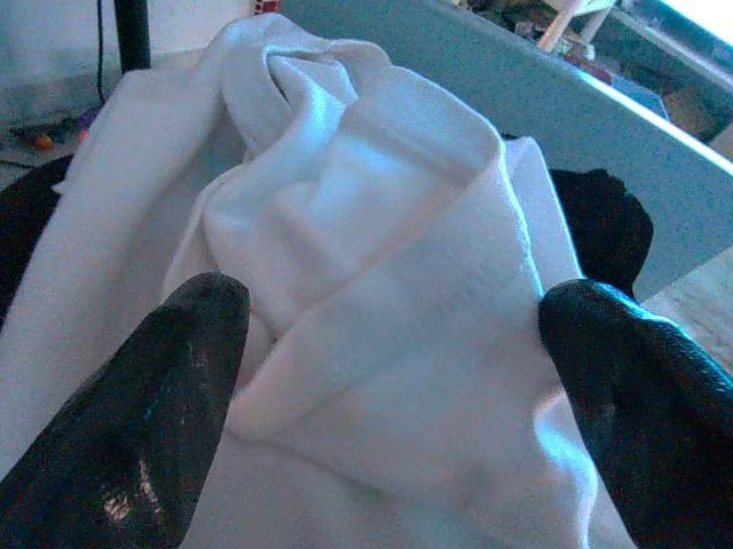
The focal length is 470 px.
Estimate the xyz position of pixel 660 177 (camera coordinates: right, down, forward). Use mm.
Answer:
(197, -66, 317)

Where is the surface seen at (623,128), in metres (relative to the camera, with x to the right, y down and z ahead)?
(0.169, -0.098, 0.311)

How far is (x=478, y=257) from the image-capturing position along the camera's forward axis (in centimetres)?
9.5

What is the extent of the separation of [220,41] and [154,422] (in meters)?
0.151

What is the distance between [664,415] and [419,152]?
7.5 centimetres

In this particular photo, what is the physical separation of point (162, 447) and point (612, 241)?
26.8 cm

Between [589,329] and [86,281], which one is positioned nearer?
[589,329]

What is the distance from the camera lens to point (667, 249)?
336 millimetres

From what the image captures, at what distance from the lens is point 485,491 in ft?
0.318

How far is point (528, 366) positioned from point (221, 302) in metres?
0.064

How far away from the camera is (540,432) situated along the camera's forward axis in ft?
0.313

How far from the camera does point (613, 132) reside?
313 millimetres

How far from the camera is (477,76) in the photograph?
1.045 ft

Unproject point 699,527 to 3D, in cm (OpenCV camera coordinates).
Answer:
(4.2, 3.3, 6.1)

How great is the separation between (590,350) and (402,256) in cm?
3.9

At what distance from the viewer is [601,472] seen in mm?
80

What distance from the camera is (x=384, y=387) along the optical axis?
0.098 meters

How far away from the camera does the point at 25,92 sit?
902mm

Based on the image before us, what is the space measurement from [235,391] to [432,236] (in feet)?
0.175

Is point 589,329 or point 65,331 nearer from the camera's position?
point 589,329
